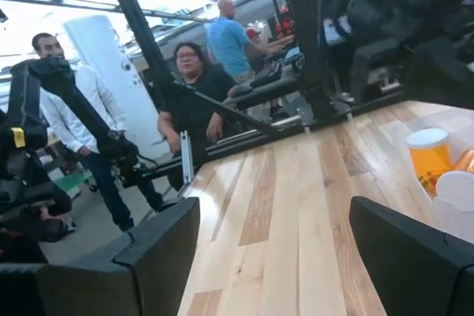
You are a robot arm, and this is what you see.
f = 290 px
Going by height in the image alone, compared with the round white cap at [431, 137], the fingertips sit lower.
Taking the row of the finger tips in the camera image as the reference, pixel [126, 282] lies below it.
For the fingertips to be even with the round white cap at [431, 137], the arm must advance 23.0 cm.
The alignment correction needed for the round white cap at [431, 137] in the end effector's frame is 20.4 cm to the right and 4.0 cm down.
